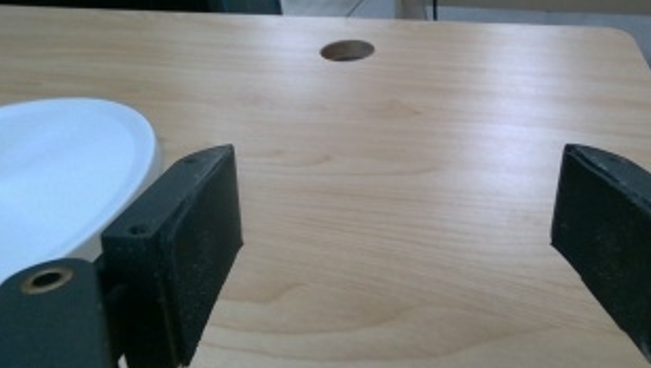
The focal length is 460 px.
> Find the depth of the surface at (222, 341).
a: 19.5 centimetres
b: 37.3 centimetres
a
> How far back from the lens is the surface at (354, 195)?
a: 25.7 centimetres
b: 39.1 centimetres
a
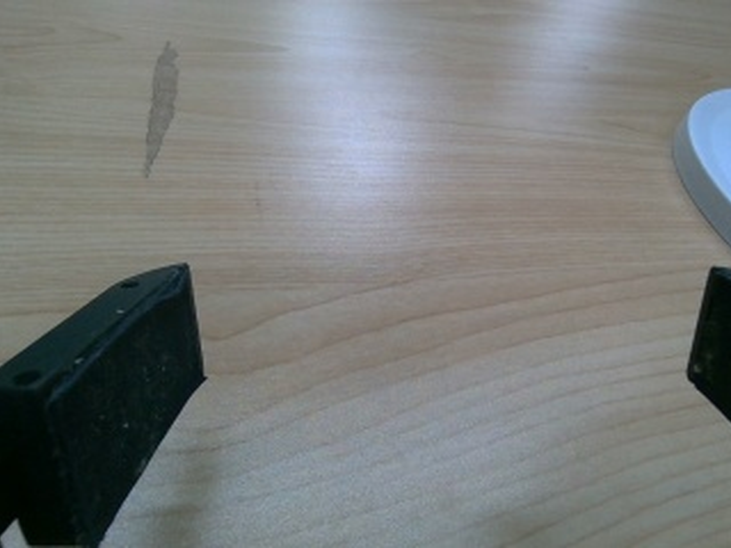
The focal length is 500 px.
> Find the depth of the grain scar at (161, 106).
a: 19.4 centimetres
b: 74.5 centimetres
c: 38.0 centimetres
a
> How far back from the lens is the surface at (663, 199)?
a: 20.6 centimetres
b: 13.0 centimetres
a
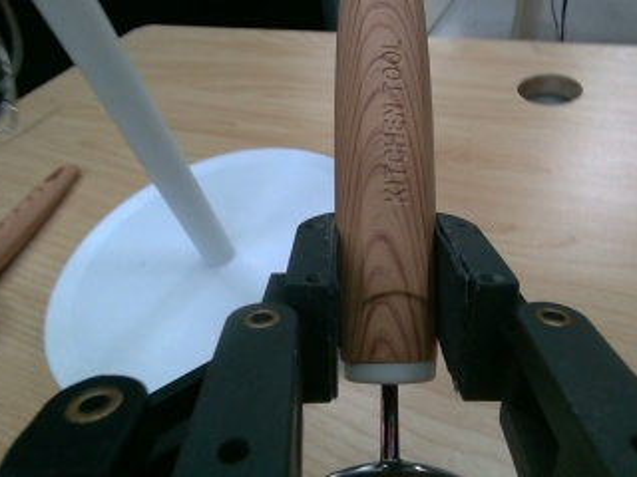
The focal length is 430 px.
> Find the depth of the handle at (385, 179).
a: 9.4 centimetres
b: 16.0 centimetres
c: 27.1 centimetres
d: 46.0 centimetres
a
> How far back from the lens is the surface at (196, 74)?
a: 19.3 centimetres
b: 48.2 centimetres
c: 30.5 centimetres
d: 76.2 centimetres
b
